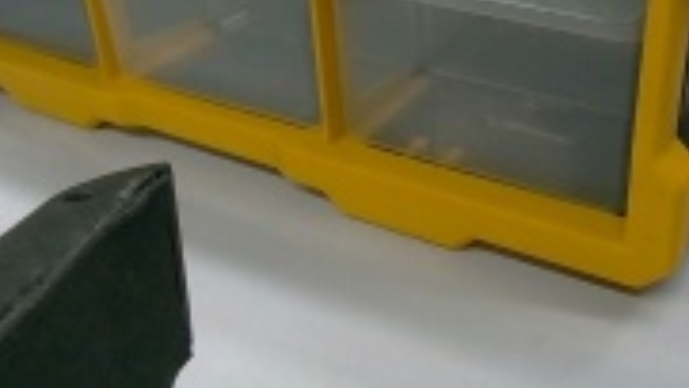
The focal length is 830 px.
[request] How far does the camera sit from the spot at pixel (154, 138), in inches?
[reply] It's about 15.0 inches away.
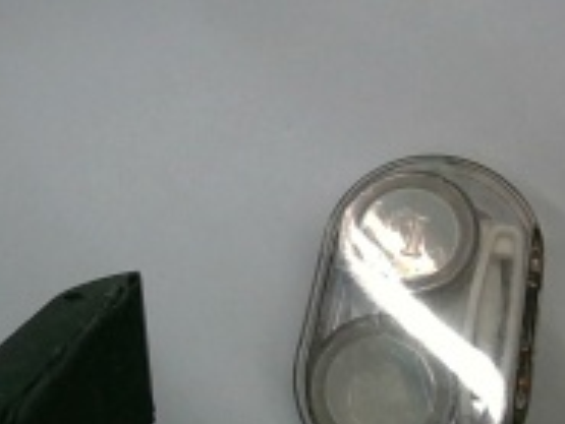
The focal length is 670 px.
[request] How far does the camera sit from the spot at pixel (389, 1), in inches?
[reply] It's about 6.5 inches away.
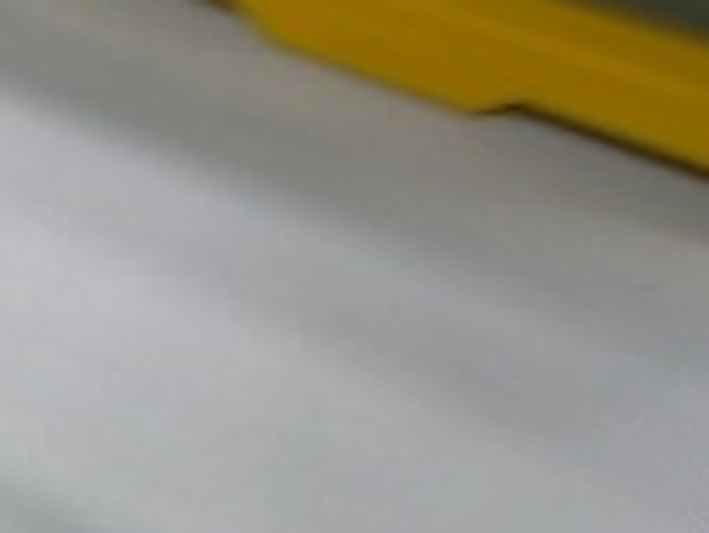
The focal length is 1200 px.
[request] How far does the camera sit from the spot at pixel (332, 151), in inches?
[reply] It's about 9.6 inches away.
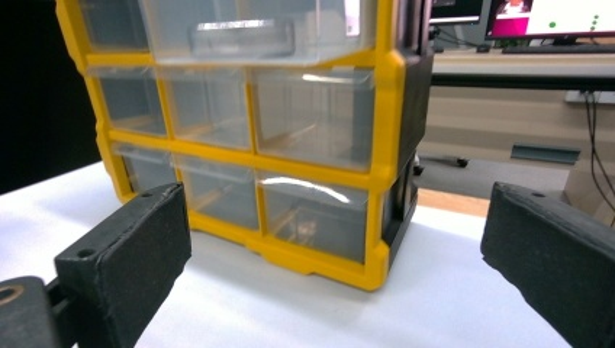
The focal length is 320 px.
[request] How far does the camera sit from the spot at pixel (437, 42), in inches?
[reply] It's about 67.4 inches away.
